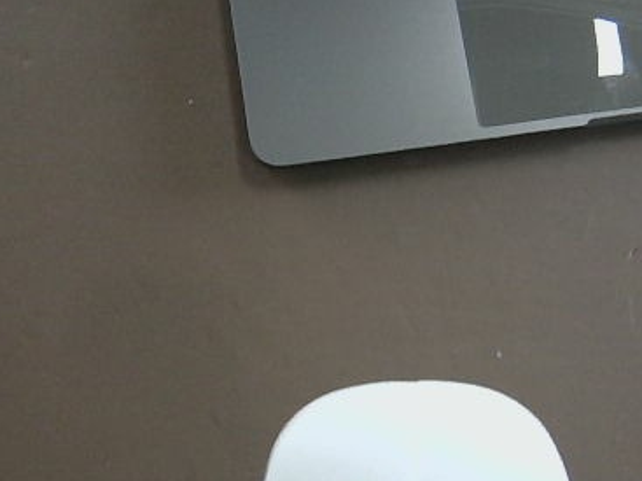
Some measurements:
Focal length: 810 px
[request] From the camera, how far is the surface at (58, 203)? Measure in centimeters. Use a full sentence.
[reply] In camera coordinates, the surface at (58, 203) has a depth of 30.2 cm.
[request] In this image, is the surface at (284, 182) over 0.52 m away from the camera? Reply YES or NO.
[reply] NO
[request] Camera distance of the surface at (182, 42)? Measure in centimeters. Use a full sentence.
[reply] The range from the camera to the surface at (182, 42) is 31.8 cm.
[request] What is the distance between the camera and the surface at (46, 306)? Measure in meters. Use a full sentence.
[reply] From the lens, the surface at (46, 306) is about 0.293 m away.
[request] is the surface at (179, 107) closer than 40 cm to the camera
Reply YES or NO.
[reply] YES
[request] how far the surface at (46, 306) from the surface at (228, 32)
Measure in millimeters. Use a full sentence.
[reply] The real-world distance between the surface at (46, 306) and the surface at (228, 32) is approximately 123 mm.
